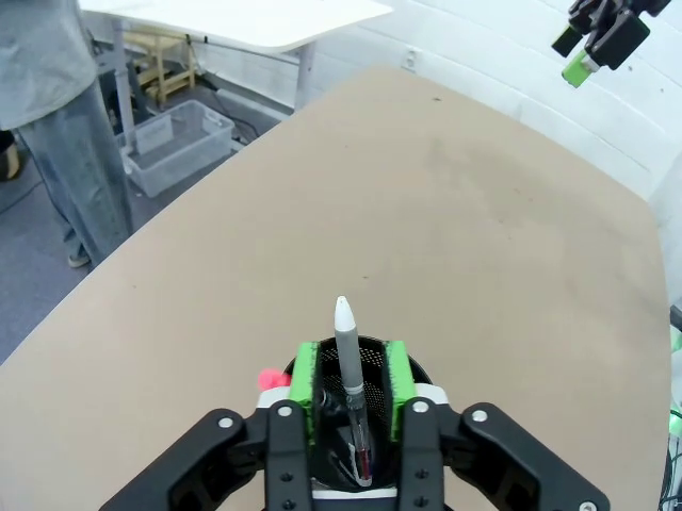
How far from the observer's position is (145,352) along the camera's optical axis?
0.265 meters

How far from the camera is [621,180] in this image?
1256mm

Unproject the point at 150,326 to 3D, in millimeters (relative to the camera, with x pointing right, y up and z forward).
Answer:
(-151, -52, 278)

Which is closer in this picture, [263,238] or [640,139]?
[263,238]

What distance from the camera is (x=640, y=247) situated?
449 mm

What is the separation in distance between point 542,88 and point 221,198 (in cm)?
137.9

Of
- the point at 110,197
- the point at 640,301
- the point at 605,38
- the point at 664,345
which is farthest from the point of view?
the point at 110,197

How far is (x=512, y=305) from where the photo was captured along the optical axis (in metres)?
0.346

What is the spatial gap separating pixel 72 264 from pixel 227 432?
1515 millimetres

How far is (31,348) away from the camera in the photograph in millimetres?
241

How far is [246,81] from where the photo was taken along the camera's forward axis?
6.576 ft

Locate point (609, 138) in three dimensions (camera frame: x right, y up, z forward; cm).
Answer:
(105.0, 47.6, 120.0)

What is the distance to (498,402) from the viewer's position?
0.925 feet

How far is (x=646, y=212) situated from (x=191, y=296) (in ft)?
2.287

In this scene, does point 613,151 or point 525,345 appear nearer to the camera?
point 525,345

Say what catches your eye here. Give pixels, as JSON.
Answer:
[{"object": "white pen", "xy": [343, 341]}]

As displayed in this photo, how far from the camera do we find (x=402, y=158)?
1.514 ft

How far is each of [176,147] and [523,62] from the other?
156.3 cm
